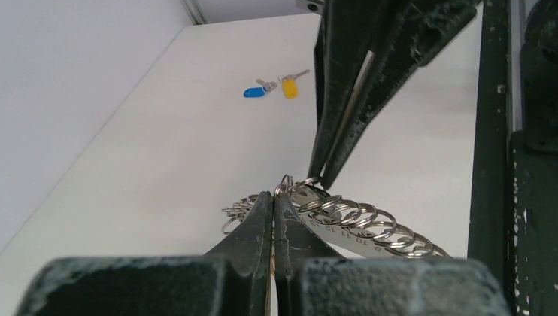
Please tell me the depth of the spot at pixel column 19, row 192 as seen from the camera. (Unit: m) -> around 0.582 m
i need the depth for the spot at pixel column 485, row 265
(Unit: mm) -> around 327 mm
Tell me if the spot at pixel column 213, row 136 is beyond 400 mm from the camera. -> yes
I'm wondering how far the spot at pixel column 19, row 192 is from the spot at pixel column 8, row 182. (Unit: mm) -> around 28 mm
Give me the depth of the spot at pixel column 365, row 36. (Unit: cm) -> around 11.9 cm
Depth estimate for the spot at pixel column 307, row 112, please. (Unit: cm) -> around 53.8 cm
